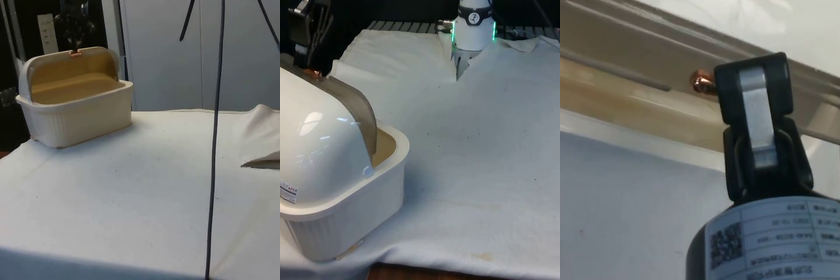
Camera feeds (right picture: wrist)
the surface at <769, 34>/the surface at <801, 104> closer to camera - The surface at <769, 34>.
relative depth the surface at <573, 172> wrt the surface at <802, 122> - 219mm.
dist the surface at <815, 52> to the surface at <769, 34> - 35mm.
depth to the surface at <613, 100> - 480mm.
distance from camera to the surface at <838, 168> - 634mm.
